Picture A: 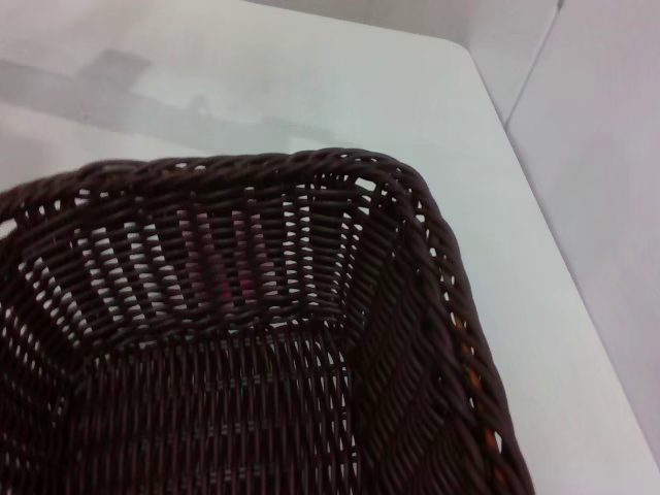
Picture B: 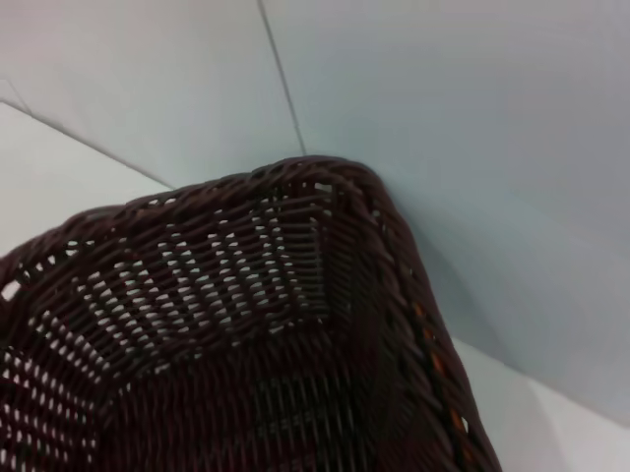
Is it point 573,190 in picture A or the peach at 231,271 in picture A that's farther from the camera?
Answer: point 573,190 in picture A
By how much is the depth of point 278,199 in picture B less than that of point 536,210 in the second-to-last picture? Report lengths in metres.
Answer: 0.216 meters
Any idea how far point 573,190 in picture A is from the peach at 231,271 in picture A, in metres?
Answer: 0.278 meters
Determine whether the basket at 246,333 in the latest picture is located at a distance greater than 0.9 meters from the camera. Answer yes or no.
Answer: no
